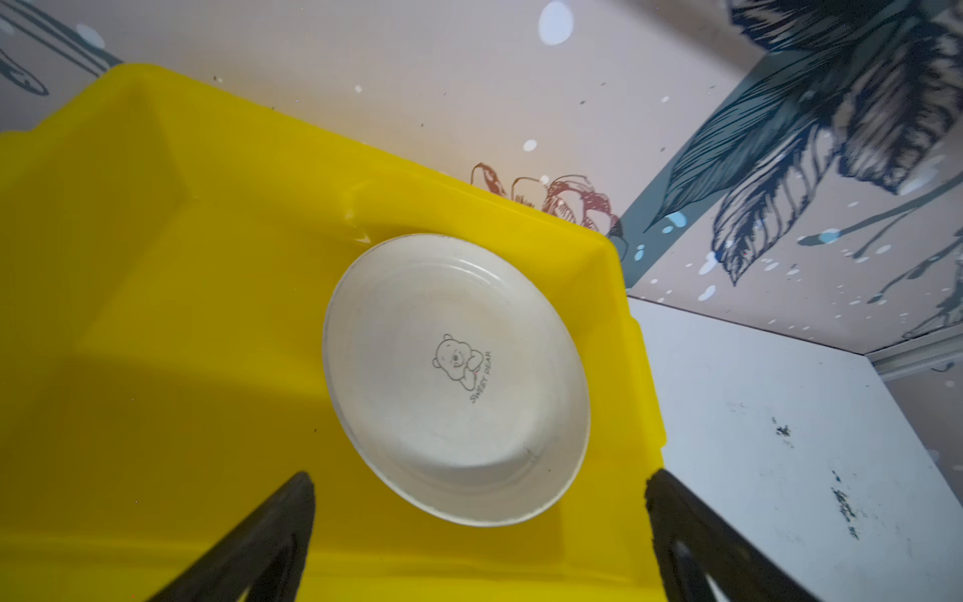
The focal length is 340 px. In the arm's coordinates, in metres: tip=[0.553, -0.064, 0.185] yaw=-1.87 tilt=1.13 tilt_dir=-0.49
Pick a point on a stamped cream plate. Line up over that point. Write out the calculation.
Stamped cream plate: at (456, 377)
Spot straight below the gripper: (381, 530)
Gap right in the picture ≈ 0.034 m
Gap up in the picture ≈ 0.085 m
Picture right, in the arm's axes = (cos(yaw), sin(yaw)) = (cos(-1.87), sin(-1.87)) = (-0.295, -0.956)
Picture up, in the arm's axes = (-sin(yaw), cos(yaw)) = (0.956, -0.295)
Move = gap right * picture right + gap up * picture up = 0.034 * (-0.295, -0.956) + 0.085 * (0.956, -0.295) = (0.071, -0.058) m
Goal = tip + move = (0.553, -0.064) + (0.071, -0.058) = (0.624, -0.122) m
Distance to move = sqrt(0.071^2 + (-0.058)^2) = 0.092 m
Lined up to begin with (within 0.02 m)? 0.092 >= 0.02, so no
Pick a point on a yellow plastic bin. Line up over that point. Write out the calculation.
Yellow plastic bin: at (188, 214)
Spot straight below the gripper: (381, 530)
Gap right in the picture ≈ -0.181 m
Gap up in the picture ≈ 0.192 m
Picture right, in the arm's axes = (cos(yaw), sin(yaw)) = (cos(-1.87), sin(-1.87)) = (-0.295, -0.956)
Picture up, in the arm's axes = (-sin(yaw), cos(yaw)) = (0.956, -0.295)
Move = gap right * picture right + gap up * picture up = -0.181 * (-0.295, -0.956) + 0.192 * (0.956, -0.295) = (0.237, 0.116) m
Goal = tip + move = (0.553, -0.064) + (0.237, 0.116) = (0.790, 0.052) m
Distance to move = sqrt(0.237^2 + 0.116^2) = 0.264 m
Lined up to begin with (within 0.02 m)? 0.264 >= 0.02, so no
